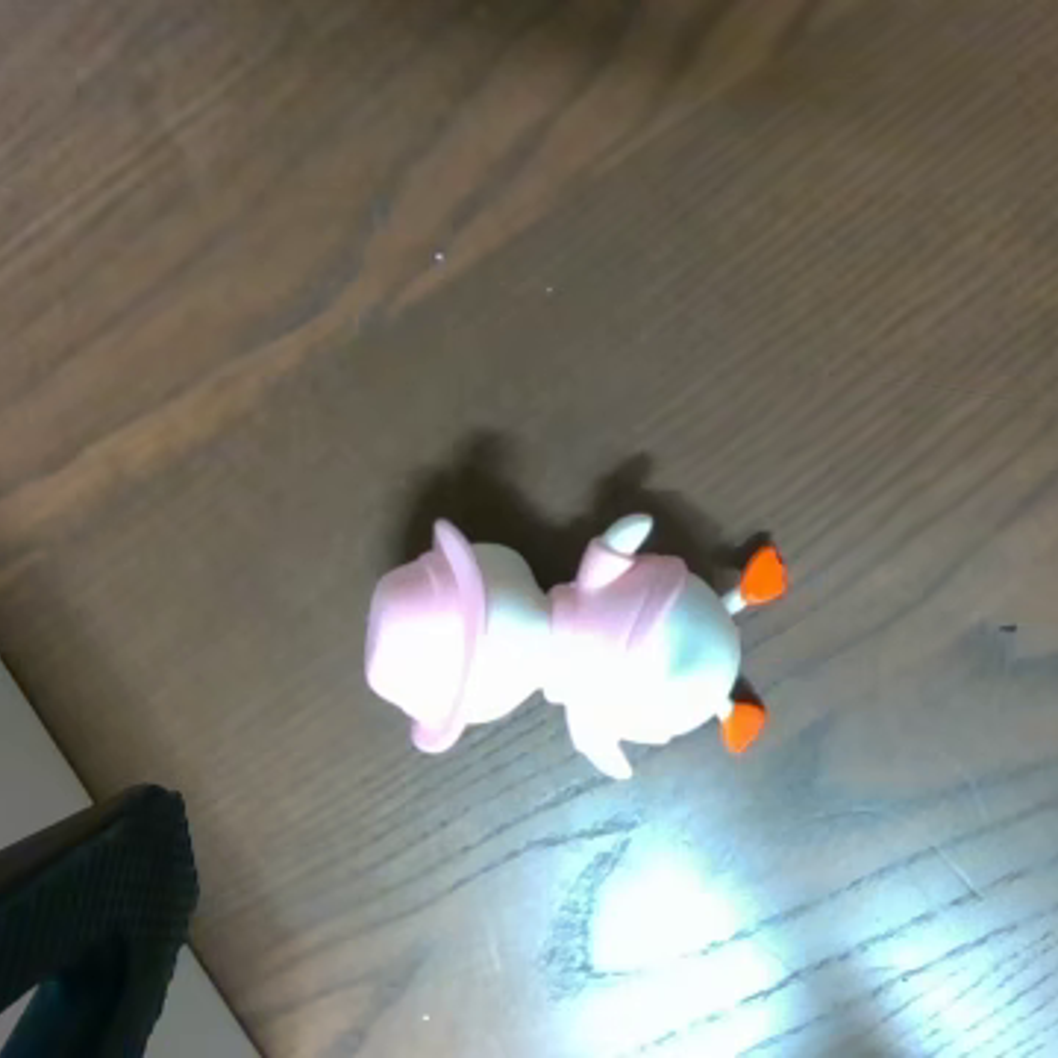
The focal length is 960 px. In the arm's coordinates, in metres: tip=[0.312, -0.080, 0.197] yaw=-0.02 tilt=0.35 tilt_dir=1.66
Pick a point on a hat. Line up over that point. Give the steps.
Hat: at (427, 598)
Spot straight below the gripper: (660, 606)
Error right in the picture ≈ -0.063 m
Error up in the picture ≈ 0.002 m
Picture right, in the arm's axes = (cos(yaw), sin(yaw)) = (cos(-0.02), sin(-0.02)) = (1.000, -0.020)
Picture up, in the arm's axes = (-sin(yaw), cos(yaw)) = (0.020, 1.000)
Move = error right × picture right + error up × picture up = -0.063 × (1.000, -0.020) + 0.002 × (0.020, 1.000) = (-0.063, 0.003) m
Target = tip + move = (0.312, -0.080) + (-0.063, 0.003) = (0.249, -0.077) m
Length of the move = √((-0.063)² + 0.003²) = 0.063 m
Lined up already (within 0.02 m)? 0.063 ≥ 0.02, so no
